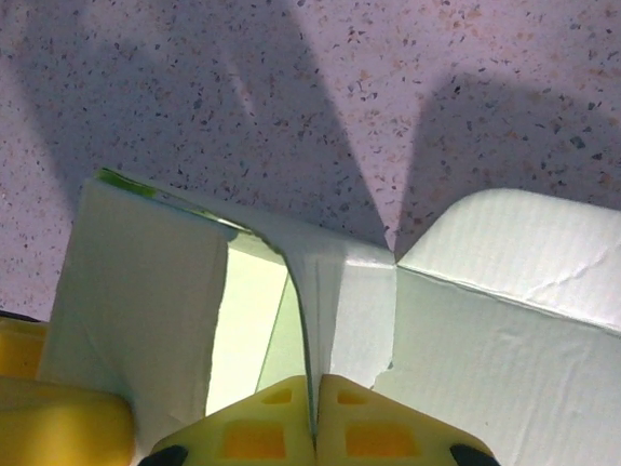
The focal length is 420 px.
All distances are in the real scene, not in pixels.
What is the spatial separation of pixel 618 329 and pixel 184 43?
208 mm

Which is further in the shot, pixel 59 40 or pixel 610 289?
pixel 59 40

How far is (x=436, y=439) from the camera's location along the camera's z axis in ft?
0.21

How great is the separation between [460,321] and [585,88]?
9.0 cm

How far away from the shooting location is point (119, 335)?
0.307ft

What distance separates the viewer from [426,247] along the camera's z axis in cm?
15.4

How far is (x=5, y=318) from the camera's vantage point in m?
0.12

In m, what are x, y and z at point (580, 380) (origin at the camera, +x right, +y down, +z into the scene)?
(0.086, 0.047, 0.132)

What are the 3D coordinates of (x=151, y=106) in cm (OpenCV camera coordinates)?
(-7.6, -6.1, 20.4)

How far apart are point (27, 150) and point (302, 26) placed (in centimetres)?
16.6

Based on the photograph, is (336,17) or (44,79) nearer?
(336,17)

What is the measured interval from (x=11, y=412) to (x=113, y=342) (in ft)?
0.10

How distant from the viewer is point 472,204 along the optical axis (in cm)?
15.1

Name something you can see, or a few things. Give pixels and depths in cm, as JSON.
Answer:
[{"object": "paper box", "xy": [525, 337], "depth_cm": 13.9}]

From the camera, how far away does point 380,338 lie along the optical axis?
5.76 inches

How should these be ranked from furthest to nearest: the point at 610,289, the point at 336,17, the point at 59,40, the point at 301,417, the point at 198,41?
the point at 59,40, the point at 198,41, the point at 336,17, the point at 610,289, the point at 301,417

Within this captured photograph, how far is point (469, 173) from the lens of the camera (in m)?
0.15

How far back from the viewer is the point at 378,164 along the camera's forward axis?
0.542ft
